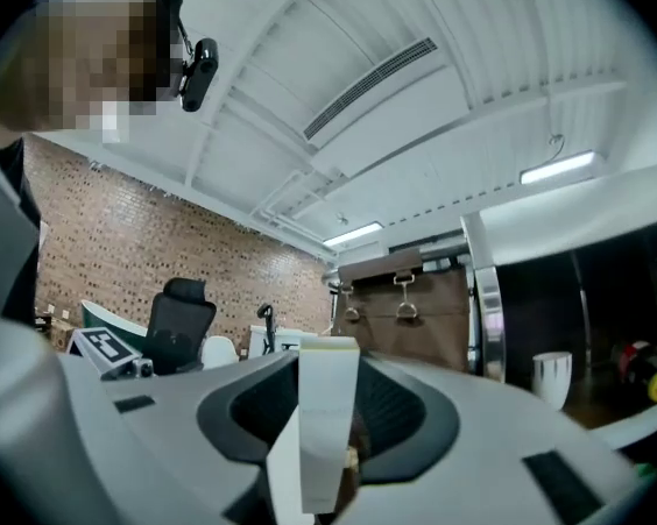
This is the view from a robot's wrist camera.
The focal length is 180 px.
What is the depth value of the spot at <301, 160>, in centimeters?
Around 208.3 centimeters.

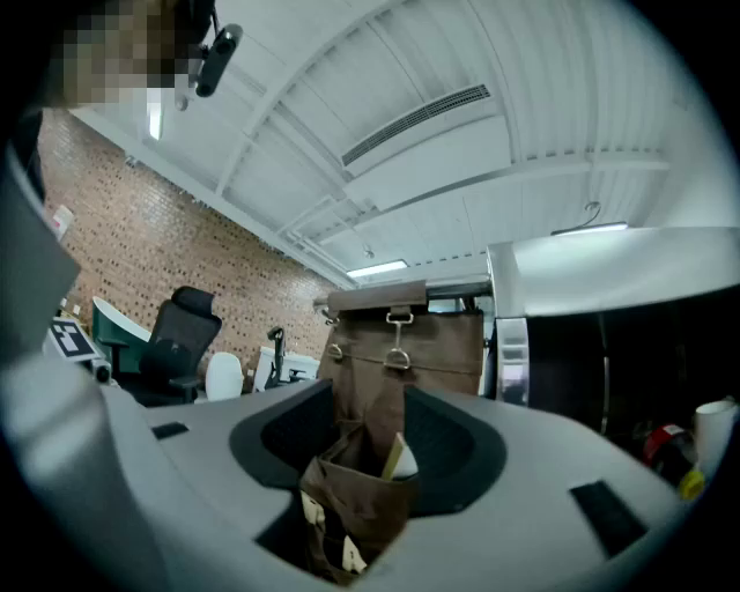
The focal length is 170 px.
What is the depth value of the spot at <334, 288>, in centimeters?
Around 381.7 centimeters.

